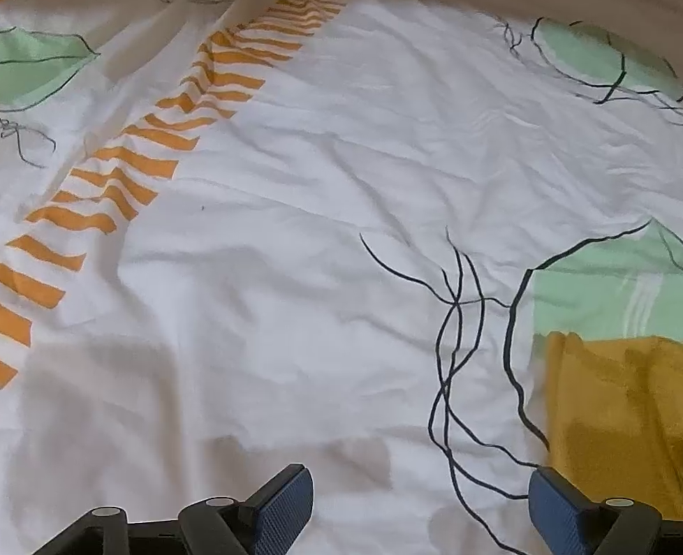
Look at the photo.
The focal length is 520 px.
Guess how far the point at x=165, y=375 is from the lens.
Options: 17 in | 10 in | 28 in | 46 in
10 in
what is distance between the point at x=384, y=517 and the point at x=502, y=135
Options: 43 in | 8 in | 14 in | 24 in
14 in
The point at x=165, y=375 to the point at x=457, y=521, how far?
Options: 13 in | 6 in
6 in
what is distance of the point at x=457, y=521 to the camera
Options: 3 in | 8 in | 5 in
8 in
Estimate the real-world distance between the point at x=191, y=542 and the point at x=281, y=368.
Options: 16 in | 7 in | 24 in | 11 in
7 in
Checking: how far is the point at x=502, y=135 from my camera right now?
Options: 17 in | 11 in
17 in
